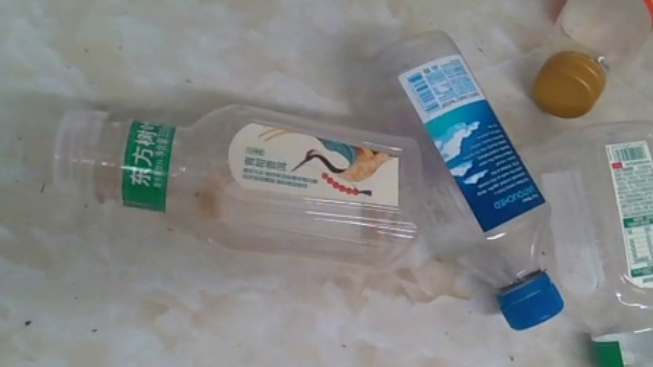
(1) Length of the bird label at 274,160? In centimetres, please.
Solution: 7.7 centimetres
(2) What is the longest dimension of the green-and-white label at 146,155? In centimetres, please.
Solution: 3.6 centimetres
(3) How far back from the lens is the green-and-white label at 146,155? In centimetres, please.
Solution: 23.2 centimetres
(4) Before the grasp: does the green-and-white label at 146,155 fit within a 0.76 centimetres grip aperture?
Solution: no
(5) What's the camera depth reading for the bird label at 274,160? In centimetres, please.
Solution: 23.7 centimetres
